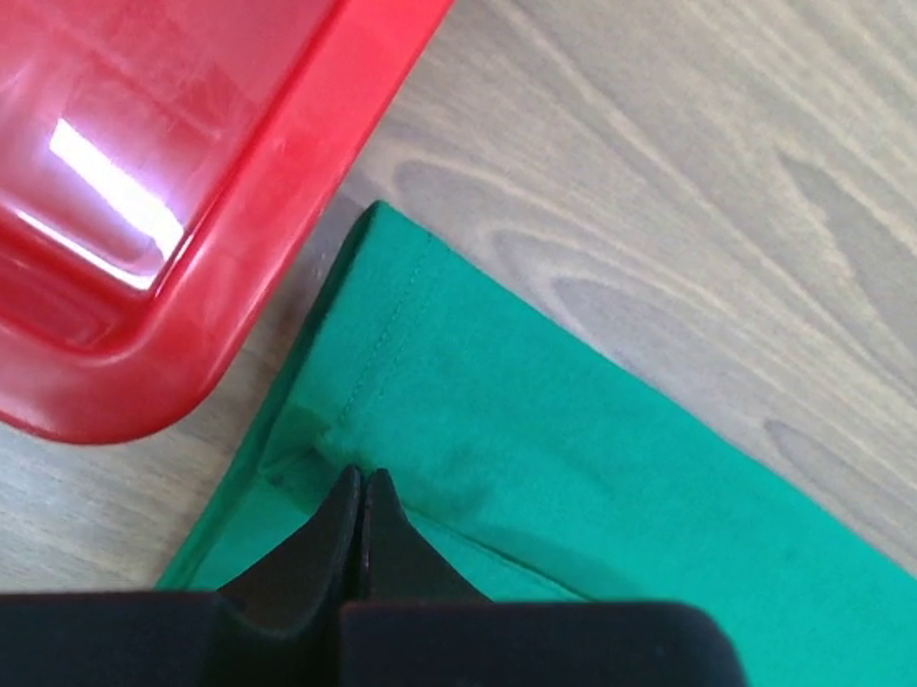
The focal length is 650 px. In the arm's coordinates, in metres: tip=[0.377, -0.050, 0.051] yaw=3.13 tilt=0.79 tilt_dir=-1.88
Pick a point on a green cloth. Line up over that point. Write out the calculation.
Green cloth: at (551, 474)
Spot straight below the gripper: (336, 456)
Error right in the image ≈ 0.066 m
Error up in the image ≈ -0.009 m
Image right, in the arm's axes = (cos(yaw), sin(yaw)) = (cos(3.13), sin(3.13)) = (-1.000, 0.012)
Image up, in the arm's axes = (-sin(yaw), cos(yaw)) = (-0.012, -1.000)
Move = error right · image right + error up · image up = 0.066 · (-1.000, 0.012) + (-0.009) · (-0.012, -1.000) = (-0.066, 0.010) m
Goal = tip + move = (0.377, -0.050) + (-0.066, 0.010) = (0.311, -0.040) m
Distance to move = √((-0.066)² + 0.010²) = 0.067 m
Already lined up (within 0.02 m)? 0.067 ≥ 0.02, so no
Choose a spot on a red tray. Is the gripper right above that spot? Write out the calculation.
Red tray: at (96, 177)
Spot straight below the gripper: (336, 456)
Error right in the image ≈ -0.058 m
Error up in the image ≈ 0.072 m
Image right, in the arm's axes = (cos(yaw), sin(yaw)) = (cos(3.13), sin(3.13)) = (-1.000, 0.012)
Image up, in the arm's axes = (-sin(yaw), cos(yaw)) = (-0.012, -1.000)
Move = error right · image right + error up · image up = -0.058 · (-1.000, 0.012) + 0.072 · (-0.012, -1.000) = (0.057, -0.073) m
Goal = tip + move = (0.377, -0.050) + (0.057, -0.073) = (0.434, -0.123) m
Distance to move = √(0.057² + (-0.073)²) = 0.093 m
Lined up (within 0.02 m)? 0.093 ≥ 0.02, so no
